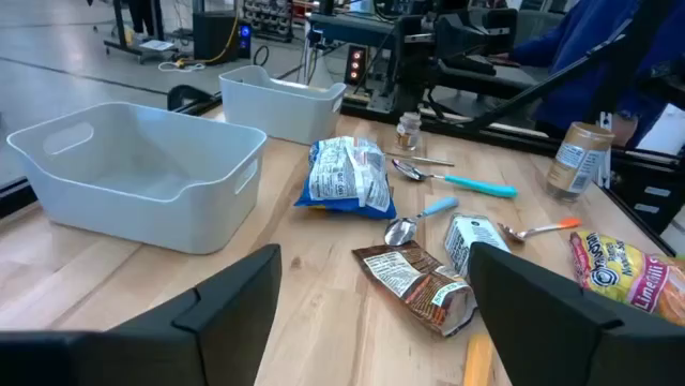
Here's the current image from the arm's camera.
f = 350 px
The picture puts the yellow ramen noodle packet near (638, 278) at a depth of 31.4 cm.
Aligning the claw with the yellow ramen noodle packet near (638, 278) in the gripper's frame takes 25.7 cm to the right and 12.2 cm down.
